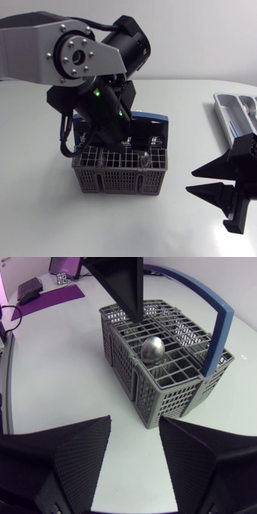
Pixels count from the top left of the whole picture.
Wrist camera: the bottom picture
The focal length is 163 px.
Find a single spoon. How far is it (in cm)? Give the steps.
Pixel: (152, 348)
Edges: (152, 336), (152, 365)
Apparent size = 365 − 336 = 29 px
True size ≈ 3.4 cm
Distance from the camera = focal length × true size / apparent size = 163 × 3.4 / 29 = 19.1 cm
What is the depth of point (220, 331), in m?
0.15
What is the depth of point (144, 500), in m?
0.19
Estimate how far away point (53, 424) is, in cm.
25.8
